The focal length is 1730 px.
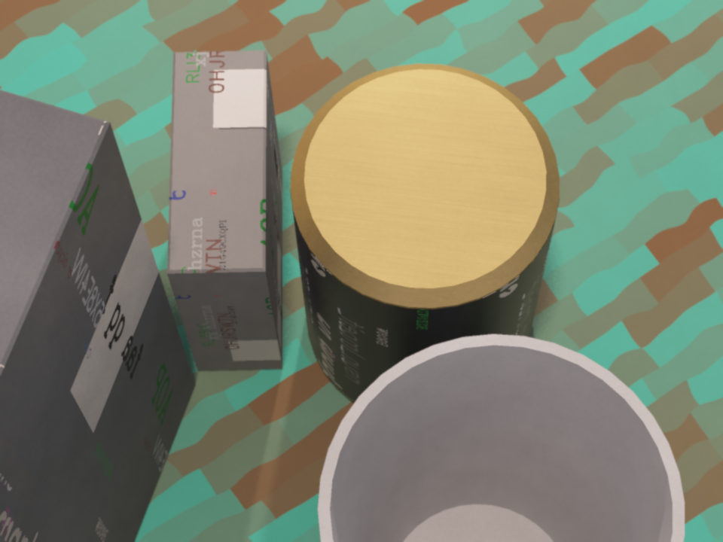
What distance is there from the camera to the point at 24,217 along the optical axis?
38.2 cm

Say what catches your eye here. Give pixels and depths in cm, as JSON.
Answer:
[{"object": "can", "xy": [419, 217], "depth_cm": 46.6}]

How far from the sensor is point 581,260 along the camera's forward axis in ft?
1.903

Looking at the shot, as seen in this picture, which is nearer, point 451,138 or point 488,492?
point 451,138

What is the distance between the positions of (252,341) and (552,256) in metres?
0.109

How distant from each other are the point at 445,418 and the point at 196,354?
4.06 inches

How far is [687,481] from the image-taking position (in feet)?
1.807

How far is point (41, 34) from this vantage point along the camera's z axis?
0.616m

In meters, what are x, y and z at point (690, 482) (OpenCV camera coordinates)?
(0.105, 0.067, 0.551)

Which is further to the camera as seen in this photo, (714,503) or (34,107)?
(714,503)

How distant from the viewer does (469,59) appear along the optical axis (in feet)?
2.000

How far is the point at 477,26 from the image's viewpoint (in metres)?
0.614

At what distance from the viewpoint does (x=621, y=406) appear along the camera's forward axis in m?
0.446

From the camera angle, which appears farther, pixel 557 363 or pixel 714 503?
pixel 714 503

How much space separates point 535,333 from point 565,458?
0.084 m

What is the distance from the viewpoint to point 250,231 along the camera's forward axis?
0.492 m

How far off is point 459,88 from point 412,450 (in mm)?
103

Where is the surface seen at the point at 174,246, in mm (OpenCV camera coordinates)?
(-53, -7, 490)
